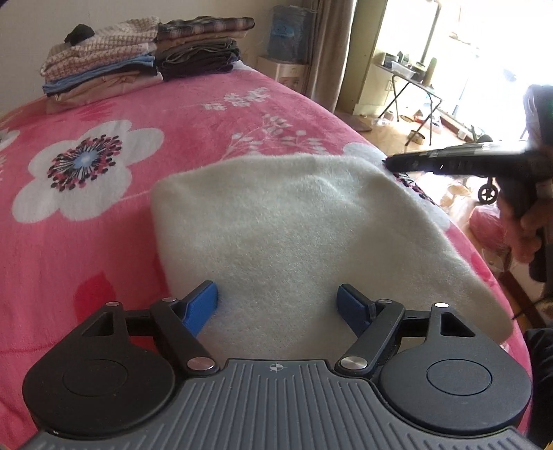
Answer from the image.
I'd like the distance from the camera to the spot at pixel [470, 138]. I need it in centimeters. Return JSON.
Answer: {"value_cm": 212}
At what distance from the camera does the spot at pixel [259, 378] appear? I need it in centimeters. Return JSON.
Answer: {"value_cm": 6}
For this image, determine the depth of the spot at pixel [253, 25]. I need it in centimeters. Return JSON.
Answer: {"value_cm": 53}
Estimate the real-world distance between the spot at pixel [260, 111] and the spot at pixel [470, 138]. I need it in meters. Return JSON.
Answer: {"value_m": 2.81}
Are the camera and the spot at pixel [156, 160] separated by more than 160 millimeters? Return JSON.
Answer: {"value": true}
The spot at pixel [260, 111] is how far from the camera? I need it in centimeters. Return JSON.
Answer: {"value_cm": 43}
